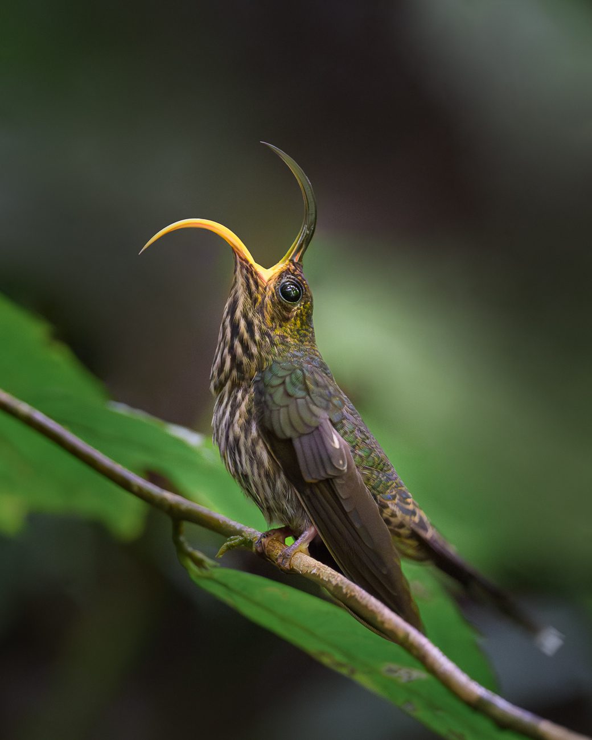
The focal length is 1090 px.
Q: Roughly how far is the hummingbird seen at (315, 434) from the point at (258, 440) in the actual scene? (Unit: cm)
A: 1.3 cm
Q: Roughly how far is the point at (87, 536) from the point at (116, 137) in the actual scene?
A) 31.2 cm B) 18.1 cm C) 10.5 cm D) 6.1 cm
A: C)
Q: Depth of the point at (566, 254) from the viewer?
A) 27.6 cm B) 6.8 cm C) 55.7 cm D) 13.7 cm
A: A)
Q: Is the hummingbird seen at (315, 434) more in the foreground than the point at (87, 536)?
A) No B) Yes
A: B)
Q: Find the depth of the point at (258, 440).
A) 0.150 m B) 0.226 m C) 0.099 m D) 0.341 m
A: B)
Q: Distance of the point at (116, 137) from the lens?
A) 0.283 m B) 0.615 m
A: A)
